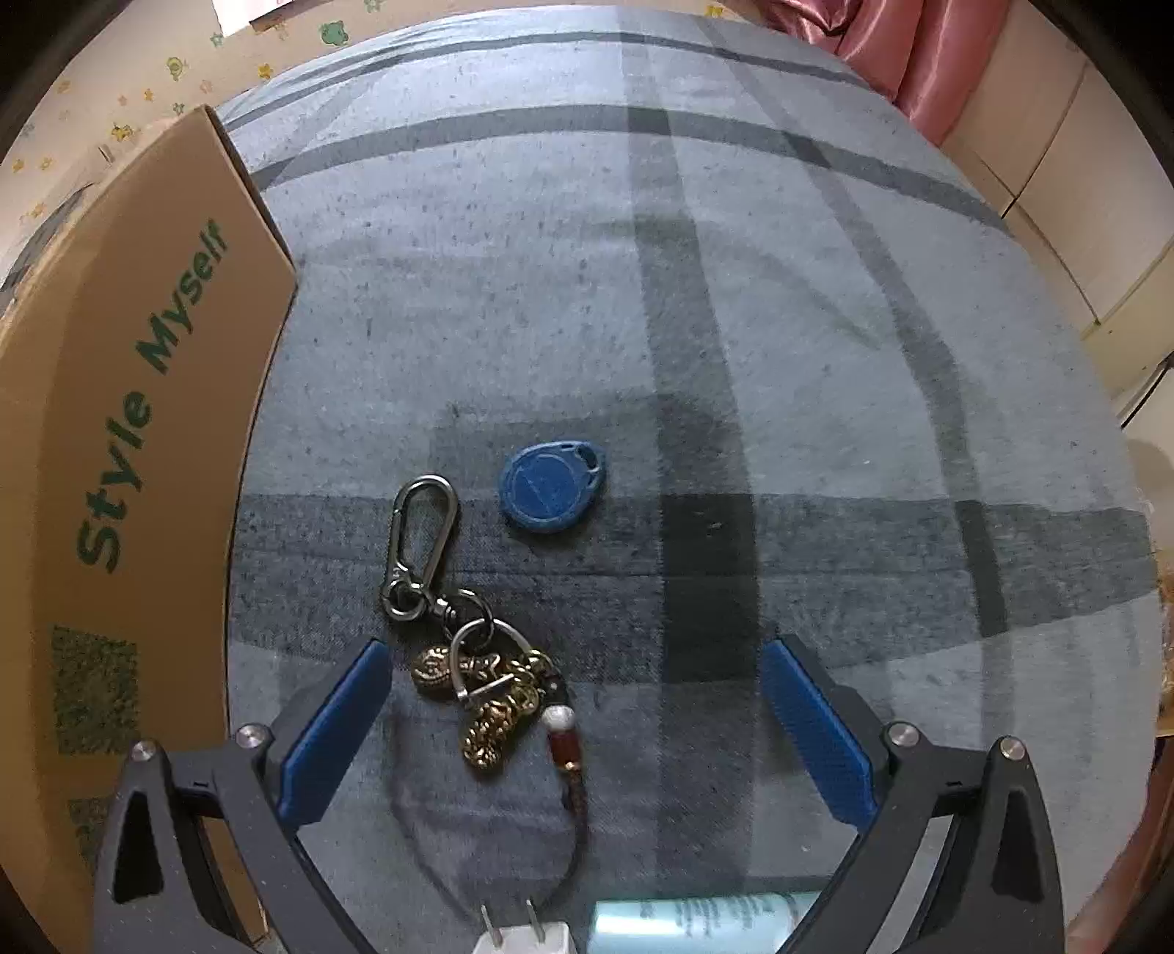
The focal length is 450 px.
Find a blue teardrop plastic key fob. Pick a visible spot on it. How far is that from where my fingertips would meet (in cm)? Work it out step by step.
Where the fingertips would meet: pixel (583, 633), depth: about 12.9 cm
Blue teardrop plastic key fob: pixel (555, 487), depth: about 13.2 cm
Ahead = object depth - fingertip depth = 13.2 - 12.9 = 0.3 cm
Right of the fingertips: about -0.8 cm
Down from the fingertips: about -4.3 cm
Total distance = sqrt(ahead^2 + right^2 + down^2) = sqrt(0.3^2 + (-0.8)^2 + (-4.3)^2) = 4.4 cm
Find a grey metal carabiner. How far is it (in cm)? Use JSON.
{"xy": [436, 577], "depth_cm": 12.5}
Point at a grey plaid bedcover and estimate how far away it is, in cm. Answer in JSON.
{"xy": [807, 330], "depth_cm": 15.3}
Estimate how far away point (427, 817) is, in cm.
10.2
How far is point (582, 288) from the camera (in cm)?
16.0
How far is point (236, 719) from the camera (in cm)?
10.7
